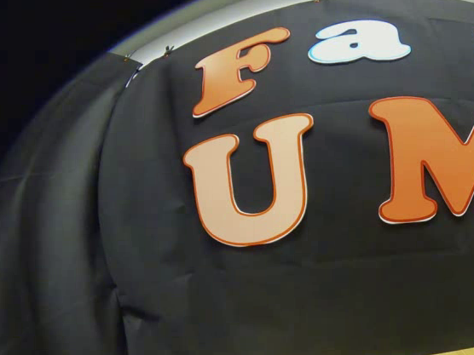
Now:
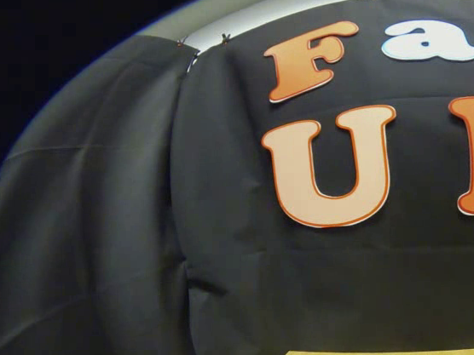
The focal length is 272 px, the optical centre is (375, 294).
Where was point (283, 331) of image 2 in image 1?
[219, 353]
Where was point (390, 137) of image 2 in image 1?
[307, 147]
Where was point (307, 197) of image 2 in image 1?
[227, 216]
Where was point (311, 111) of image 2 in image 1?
[231, 125]
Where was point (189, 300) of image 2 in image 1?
[124, 327]
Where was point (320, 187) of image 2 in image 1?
[240, 204]
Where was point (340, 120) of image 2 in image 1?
[257, 132]
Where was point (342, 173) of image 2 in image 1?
[260, 188]
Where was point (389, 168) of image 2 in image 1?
[306, 179]
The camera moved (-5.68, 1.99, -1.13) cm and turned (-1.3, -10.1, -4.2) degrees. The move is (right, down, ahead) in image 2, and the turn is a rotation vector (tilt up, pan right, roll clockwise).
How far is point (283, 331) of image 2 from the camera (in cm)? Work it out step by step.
Same point in image 1: (219, 353)
Lens distortion: too large to triangulate
Depth ≈ 69.6 cm
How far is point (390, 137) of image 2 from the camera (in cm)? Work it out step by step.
Same point in image 1: (307, 147)
Lens distortion: too large to triangulate
Depth ≈ 46.6 cm
